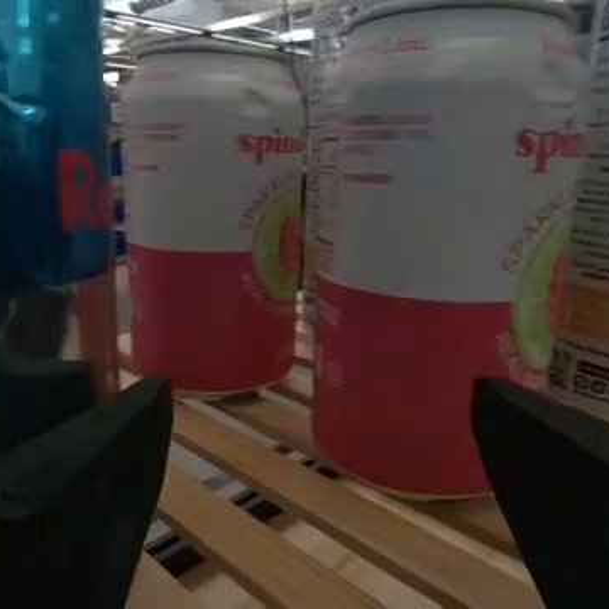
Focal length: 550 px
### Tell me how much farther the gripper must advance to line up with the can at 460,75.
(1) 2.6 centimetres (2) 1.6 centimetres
1

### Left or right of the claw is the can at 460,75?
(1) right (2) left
1

